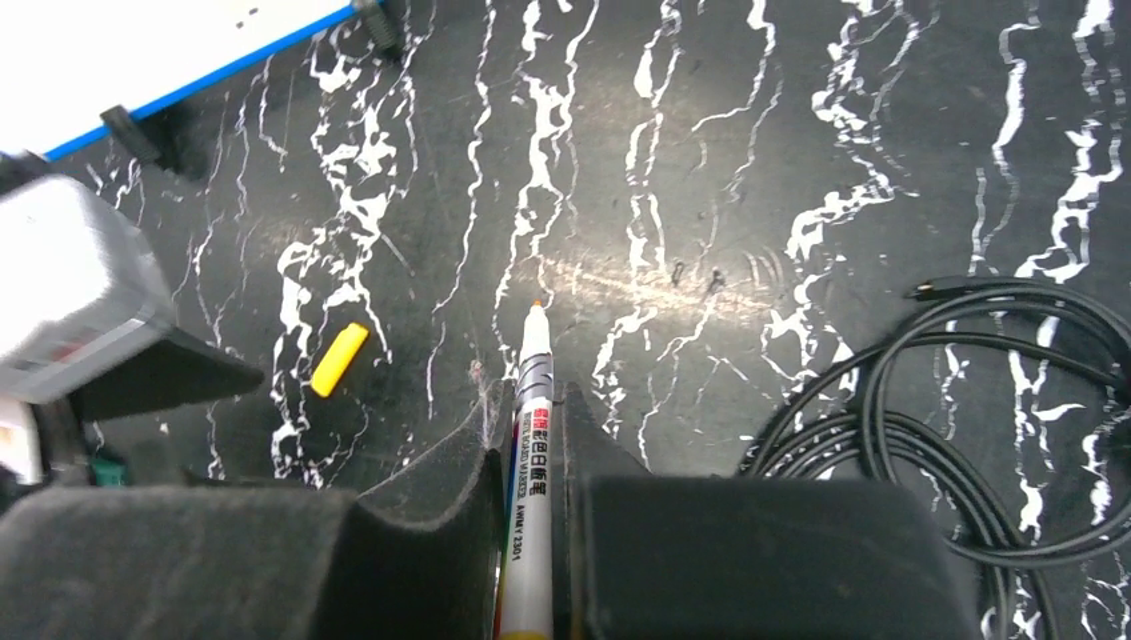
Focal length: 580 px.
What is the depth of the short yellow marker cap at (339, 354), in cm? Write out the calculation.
Actual span ≈ 4.5 cm
Opposite edges: (315, 392), (359, 324)
Apparent span = √((359 − 315)² + (392 − 324)²) = 81 px
Depth = focal length × actual span / apparent span = 580 × 4.5 / 81 = 32.2 cm
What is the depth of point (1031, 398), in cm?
29.7
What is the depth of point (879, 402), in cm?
28.9
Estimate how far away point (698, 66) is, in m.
0.322
